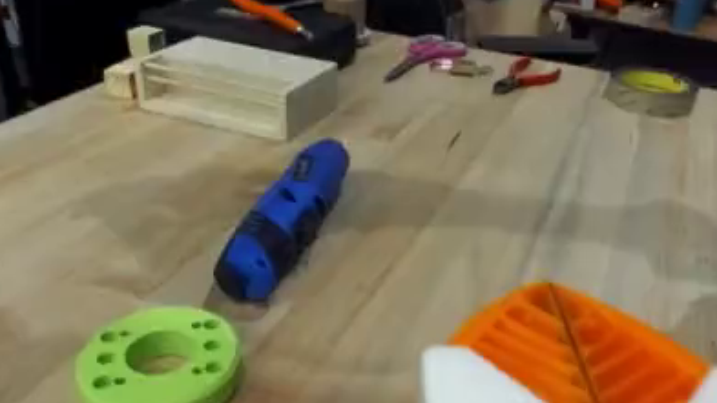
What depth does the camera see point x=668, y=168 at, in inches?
26.0
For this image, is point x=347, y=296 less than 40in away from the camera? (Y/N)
Y.
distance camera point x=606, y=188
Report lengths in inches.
24.2
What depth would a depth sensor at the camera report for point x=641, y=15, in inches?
88.8
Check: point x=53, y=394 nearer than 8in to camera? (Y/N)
N.
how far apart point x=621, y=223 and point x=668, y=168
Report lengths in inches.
5.6
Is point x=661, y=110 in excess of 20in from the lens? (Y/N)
Y.
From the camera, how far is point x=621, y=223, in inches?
22.1
